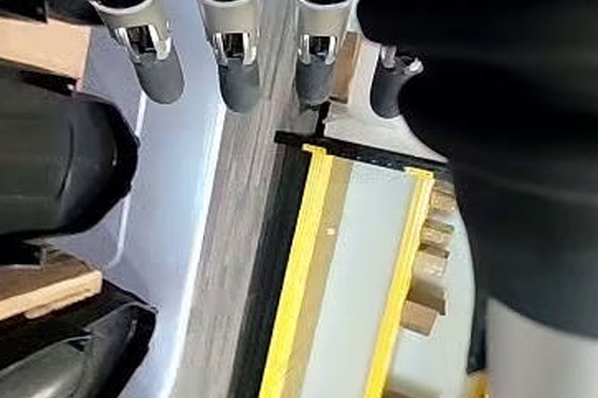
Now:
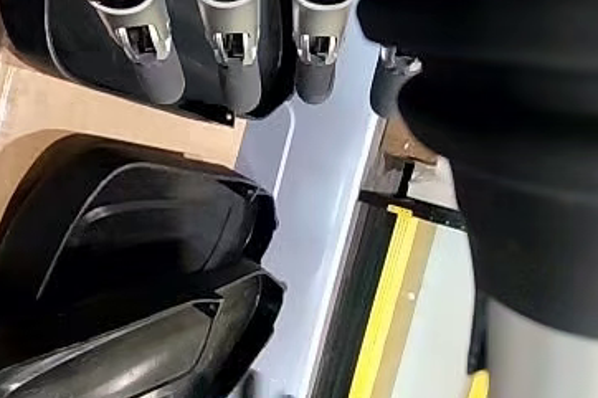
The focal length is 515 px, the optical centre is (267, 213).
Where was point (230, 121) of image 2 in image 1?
[43, 17]
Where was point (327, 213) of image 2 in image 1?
[191, 132]
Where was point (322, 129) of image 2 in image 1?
[180, 40]
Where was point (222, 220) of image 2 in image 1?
[66, 142]
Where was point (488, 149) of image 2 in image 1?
on the gripper
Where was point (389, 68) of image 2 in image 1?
on the gripper
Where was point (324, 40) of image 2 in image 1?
on the gripper
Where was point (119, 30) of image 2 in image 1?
on the gripper
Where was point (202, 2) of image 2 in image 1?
on the gripper
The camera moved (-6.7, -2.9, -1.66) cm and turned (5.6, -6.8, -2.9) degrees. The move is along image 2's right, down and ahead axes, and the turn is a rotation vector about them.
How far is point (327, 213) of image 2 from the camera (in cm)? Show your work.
In image 1: (191, 132)
Lens distortion: small
Corrected for the turn = (191, 132) rotated by (-5.6, 6.8, 2.9) degrees = (256, 181)
Parallax in x = 256 - 327 = -71 px
Pixels from centre = 256 - 267 = -11 px
Depth = (focal length × move right - pixels from centre × move ahead) / parallax = (515 × (-6.7) - (-11) × (-1.66)) / (-71) = (-3450.5 - 18.26) / (-71) = -3468.76 / (-71) = 48.9 cm
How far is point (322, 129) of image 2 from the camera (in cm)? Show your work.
In image 1: (180, 40)
Lens distortion: small
Corrected for the turn = (180, 40) rotated by (-5.6, 6.8, 2.9) degrees = (251, 94)
Parallax in x = 251 - 322 = -71 px
Pixels from centre = 251 - 267 = -16 px
Depth = (focal length × move right - pixels from centre × move ahead) / parallax = (515 × (-6.7) - (-16) × (-1.66)) / (-71) = (-3450.5 - 26.56) / (-71) = -3477.06 / (-71) = 49.0 cm
